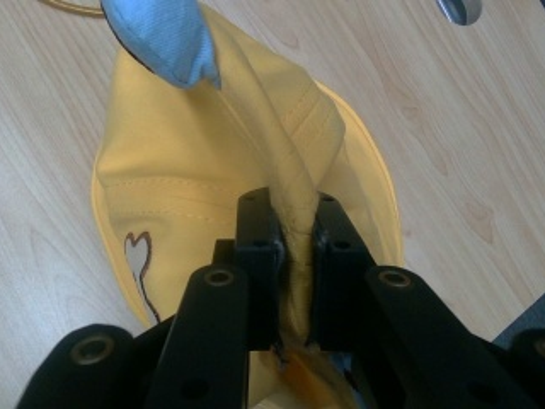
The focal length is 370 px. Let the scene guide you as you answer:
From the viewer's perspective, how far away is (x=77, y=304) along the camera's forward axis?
8.60 inches

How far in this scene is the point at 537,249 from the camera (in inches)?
12.88

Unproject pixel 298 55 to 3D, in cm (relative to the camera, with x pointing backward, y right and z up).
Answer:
(-28.4, 2.0, 11.4)

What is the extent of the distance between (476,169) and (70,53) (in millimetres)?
322

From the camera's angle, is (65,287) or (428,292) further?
(65,287)

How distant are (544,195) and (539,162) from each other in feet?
0.095

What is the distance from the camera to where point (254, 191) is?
0.115m

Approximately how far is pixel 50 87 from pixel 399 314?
25.2cm

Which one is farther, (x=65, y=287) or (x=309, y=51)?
(x=309, y=51)

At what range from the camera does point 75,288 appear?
0.219 metres

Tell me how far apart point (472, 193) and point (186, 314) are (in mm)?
312

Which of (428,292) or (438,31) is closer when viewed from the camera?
(428,292)

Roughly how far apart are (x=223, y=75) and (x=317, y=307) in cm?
5.9

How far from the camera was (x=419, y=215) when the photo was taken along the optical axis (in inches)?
11.74

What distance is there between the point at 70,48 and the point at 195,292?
23.8 cm

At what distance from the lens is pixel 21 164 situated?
21.8 cm

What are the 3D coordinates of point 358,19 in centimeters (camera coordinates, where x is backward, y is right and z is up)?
(-30.4, 6.9, 15.0)

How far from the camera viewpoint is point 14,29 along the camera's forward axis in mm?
227

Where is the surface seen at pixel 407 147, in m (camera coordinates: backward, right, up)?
(-0.303, 0.107, 0.046)

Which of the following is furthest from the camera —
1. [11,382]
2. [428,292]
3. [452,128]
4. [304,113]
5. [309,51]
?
[452,128]

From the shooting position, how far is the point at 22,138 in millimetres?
220

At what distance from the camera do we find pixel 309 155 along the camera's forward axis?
4.86 inches

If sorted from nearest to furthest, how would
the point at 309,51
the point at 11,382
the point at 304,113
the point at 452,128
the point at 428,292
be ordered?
1. the point at 428,292
2. the point at 304,113
3. the point at 11,382
4. the point at 309,51
5. the point at 452,128
